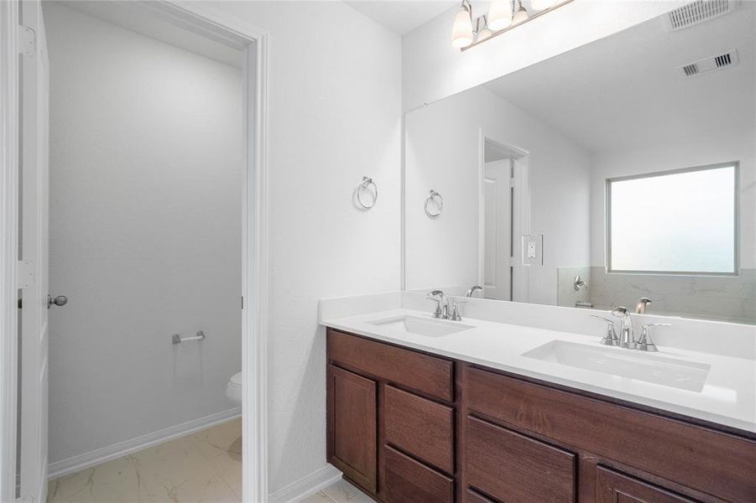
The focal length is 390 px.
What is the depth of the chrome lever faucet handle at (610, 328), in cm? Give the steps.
Endpoints: (591, 315), (618, 345)
Actual size ≈ 14.7 cm
Apparent size = √((618 − 591)² + (345 − 315)²) = 40 px
Distance = focal length × actual size ÷ apparent size = 390 × 14.7 ÷ 40 = 143.3 cm
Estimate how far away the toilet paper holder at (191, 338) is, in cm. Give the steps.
Endpoints: (171, 340), (205, 335)
Actual size ≈ 22.1 cm
Apparent size = √((205 − 171)² + (340 − 335)²) = 34 px
Distance = focal length × actual size ÷ apparent size = 390 × 22.1 ÷ 34 = 253.5 cm
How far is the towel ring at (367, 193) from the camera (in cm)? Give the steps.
Endpoints: (365, 176), (365, 210)
Actual size ≈ 18.9 cm
Apparent size = 210 − 176 = 34 px
Distance = focal length × actual size ÷ apparent size = 390 × 18.9 ÷ 34 = 216.8 cm
